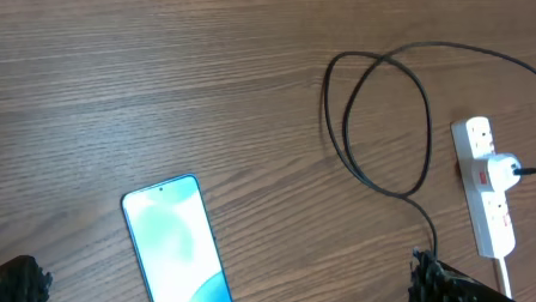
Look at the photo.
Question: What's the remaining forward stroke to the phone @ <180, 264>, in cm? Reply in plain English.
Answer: The phone @ <180, 264> is 20.8 cm ahead.

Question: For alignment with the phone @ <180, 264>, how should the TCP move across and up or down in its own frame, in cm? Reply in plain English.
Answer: It's 4.8 cm to the left and 19.7 cm down.

